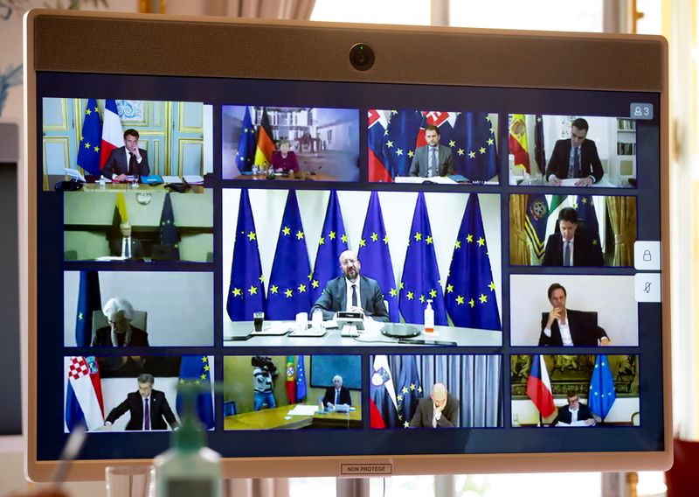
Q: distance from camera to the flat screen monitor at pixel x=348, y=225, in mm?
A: It's about 2102 millimetres away.
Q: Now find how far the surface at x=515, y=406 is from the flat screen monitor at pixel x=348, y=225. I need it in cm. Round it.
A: Roughly 48 centimetres in a straight line.
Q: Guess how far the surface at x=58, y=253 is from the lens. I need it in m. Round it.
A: Maybe 2.06 metres.
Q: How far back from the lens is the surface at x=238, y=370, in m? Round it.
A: The camera is 2.08 metres from the surface at x=238, y=370.
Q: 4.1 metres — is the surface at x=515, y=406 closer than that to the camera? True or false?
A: True
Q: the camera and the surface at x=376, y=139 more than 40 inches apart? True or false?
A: True
